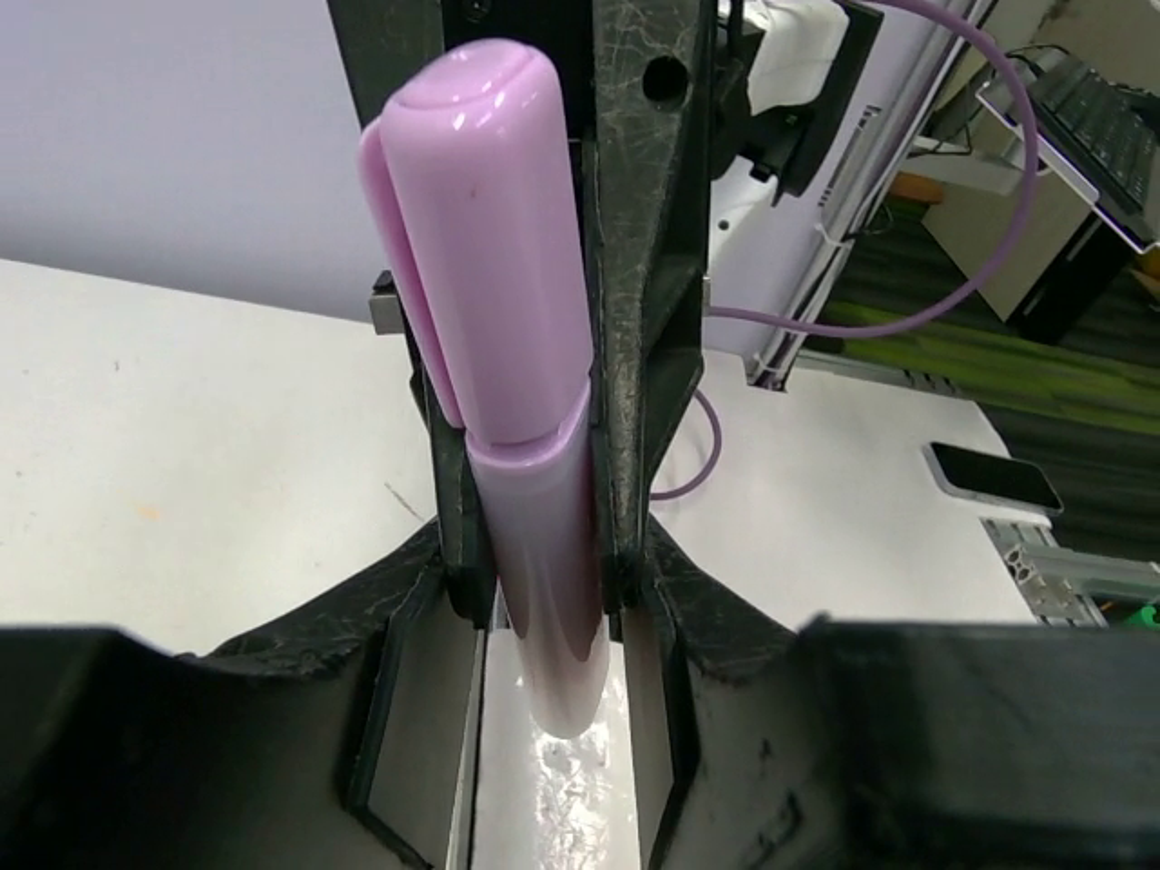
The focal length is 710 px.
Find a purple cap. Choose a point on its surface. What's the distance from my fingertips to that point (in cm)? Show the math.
Where the fingertips would meet: at (550, 521), depth ≈ 14.9 cm
Purple cap: at (473, 136), depth ≈ 7.2 cm
Ahead = object depth − fingertip depth = 7.2 − 14.9 = -7.7 cm
Right of the fingertips ≈ -0.5 cm
Down from the fingertips ≈ -4.8 cm
Distance = √(ahead² + right² + down²) = √((-7.7)² + (-0.5)² + (-4.8)²) = 9.1 cm
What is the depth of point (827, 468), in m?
0.745
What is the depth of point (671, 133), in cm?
11.3
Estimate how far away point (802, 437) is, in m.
0.771
